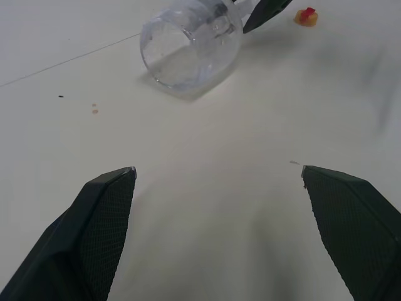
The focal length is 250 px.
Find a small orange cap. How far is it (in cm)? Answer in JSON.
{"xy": [306, 16], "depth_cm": 31.6}
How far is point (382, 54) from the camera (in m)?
0.289
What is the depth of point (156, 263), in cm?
11.1
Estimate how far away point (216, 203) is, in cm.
14.4
